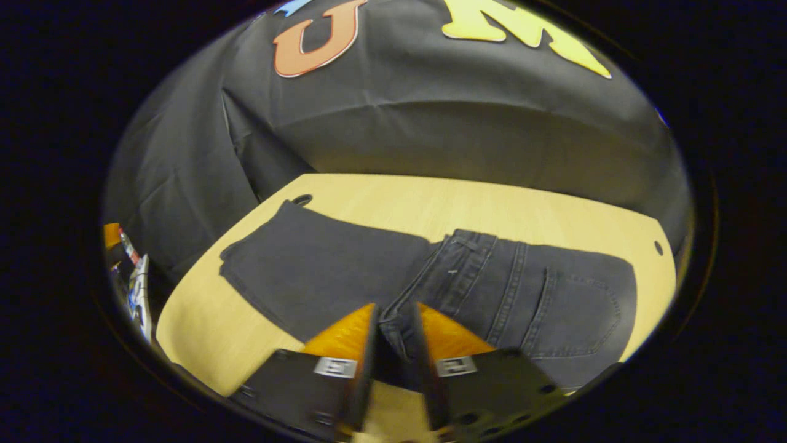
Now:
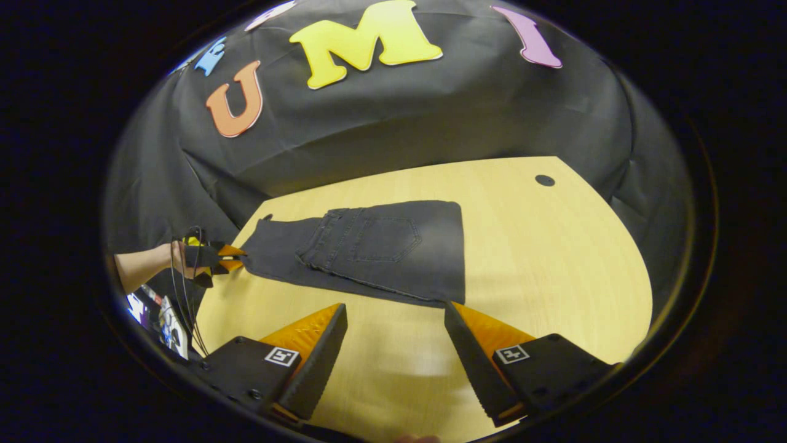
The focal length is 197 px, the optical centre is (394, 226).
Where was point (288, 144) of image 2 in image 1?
[375, 98]
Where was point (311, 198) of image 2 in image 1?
[382, 192]
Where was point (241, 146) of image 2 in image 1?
[299, 91]
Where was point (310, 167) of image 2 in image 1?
[399, 141]
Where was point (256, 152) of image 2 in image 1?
[318, 102]
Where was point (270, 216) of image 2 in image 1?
[306, 200]
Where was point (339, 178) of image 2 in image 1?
[439, 171]
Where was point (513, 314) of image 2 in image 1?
out of view
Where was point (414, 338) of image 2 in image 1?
out of view
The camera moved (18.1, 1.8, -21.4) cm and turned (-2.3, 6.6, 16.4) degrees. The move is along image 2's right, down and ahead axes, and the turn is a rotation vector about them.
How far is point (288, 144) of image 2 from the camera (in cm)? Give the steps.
Same point in image 1: (375, 98)
Lens distortion: too large to triangulate
Depth: about 50.7 cm
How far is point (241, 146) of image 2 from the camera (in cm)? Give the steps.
Same point in image 1: (299, 91)
Lens distortion: too large to triangulate
Depth: about 50.9 cm
